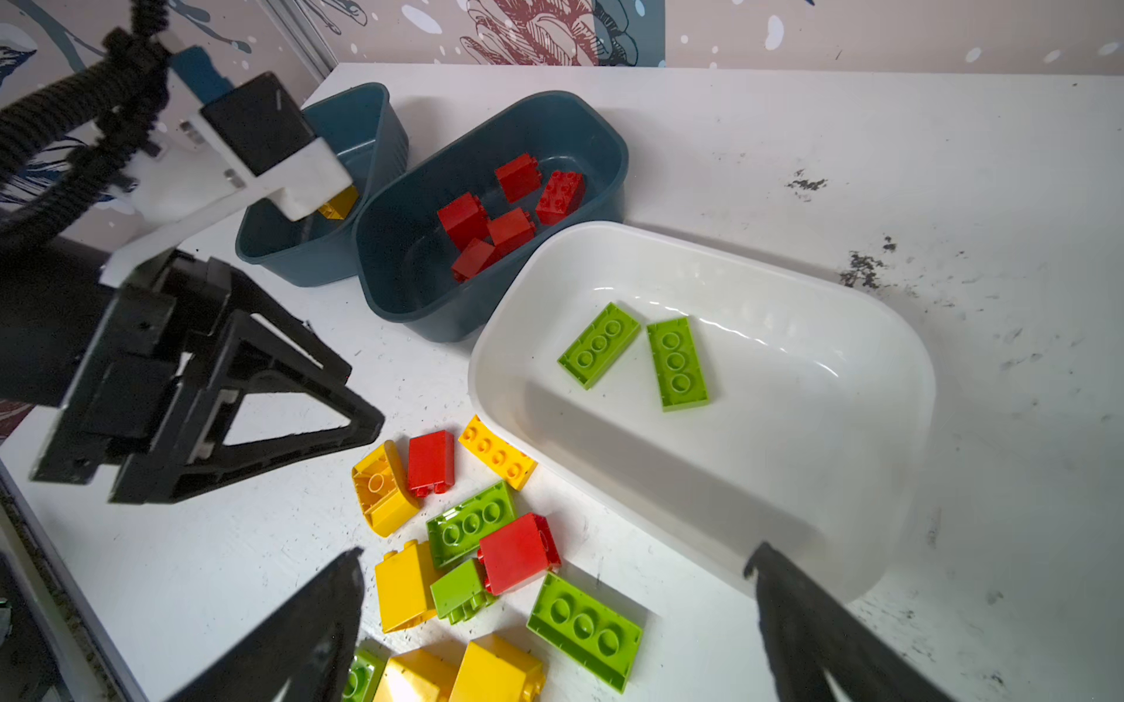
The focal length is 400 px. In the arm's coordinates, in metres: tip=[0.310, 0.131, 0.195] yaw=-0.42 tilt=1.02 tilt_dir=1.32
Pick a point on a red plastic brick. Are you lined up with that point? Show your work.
Red plastic brick: at (517, 554)
Spot straight below the gripper: (636, 580)
Gap right in the image ≈ -0.068 m
Gap up in the image ≈ 0.013 m
Image right, in the arm's axes = (cos(yaw), sin(yaw)) = (cos(-0.42), sin(-0.42)) = (0.913, -0.408)
Image up, in the arm's axes = (-sin(yaw), cos(yaw)) = (0.408, 0.913)
Move = gap right × image right + gap up × image up = -0.068 × (0.913, -0.408) + 0.013 × (0.408, 0.913) = (-0.057, 0.040) m
Goal = tip + move = (0.310, 0.131) + (-0.057, 0.040) = (0.253, 0.171) m
Length of the move = √((-0.057)² + 0.040²) = 0.070 m
Lined up (within 0.02 m)? 0.070 ≥ 0.02, so no
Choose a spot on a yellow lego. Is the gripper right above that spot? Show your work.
Yellow lego: at (501, 457)
Spot straight below the gripper: (636, 580)
Gap right in the image ≈ -0.089 m
Gap up in the image ≈ 0.075 m
Image right, in the arm's axes = (cos(yaw), sin(yaw)) = (cos(-0.42), sin(-0.42)) = (0.913, -0.408)
Image up, in the arm's axes = (-sin(yaw), cos(yaw)) = (0.408, 0.913)
Move = gap right × image right + gap up × image up = -0.089 × (0.913, -0.408) + 0.075 × (0.408, 0.913) = (-0.051, 0.105) m
Goal = tip + move = (0.310, 0.131) + (-0.051, 0.105) = (0.259, 0.236) m
Length of the move = √((-0.051)² + 0.105²) = 0.117 m
Lined up (within 0.02 m)? 0.117 ≥ 0.02, so no
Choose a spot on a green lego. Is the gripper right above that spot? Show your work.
Green lego: at (571, 620)
Spot straight below the gripper: (636, 580)
Gap right in the image ≈ -0.040 m
Gap up in the image ≈ -0.020 m
Image right, in the arm's axes = (cos(yaw), sin(yaw)) = (cos(-0.42), sin(-0.42)) = (0.913, -0.408)
Image up, in the arm's axes = (-sin(yaw), cos(yaw)) = (0.408, 0.913)
Move = gap right × image right + gap up × image up = -0.040 × (0.913, -0.408) + (-0.020) × (0.408, 0.913) = (-0.045, -0.002) m
Goal = tip + move = (0.310, 0.131) + (-0.045, -0.002) = (0.265, 0.129) m
Length of the move = √((-0.045)² + (-0.002)²) = 0.045 m
Lined up (within 0.02 m)? 0.045 ≥ 0.02, so no
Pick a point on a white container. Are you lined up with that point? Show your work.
White container: at (790, 466)
Spot straight below the gripper: (636, 580)
Gap right in the image ≈ 0.103 m
Gap up in the image ≈ 0.057 m
Image right, in the arm's axes = (cos(yaw), sin(yaw)) = (cos(-0.42), sin(-0.42)) = (0.913, -0.408)
Image up, in the arm's axes = (-sin(yaw), cos(yaw)) = (0.408, 0.913)
Move = gap right × image right + gap up × image up = 0.103 × (0.913, -0.408) + 0.057 × (0.408, 0.913) = (0.117, 0.010) m
Goal = tip + move = (0.310, 0.131) + (0.117, 0.010) = (0.427, 0.141) m
Length of the move = √(0.117² + 0.010²) = 0.117 m
Lined up (within 0.02 m)? 0.117 ≥ 0.02, so no
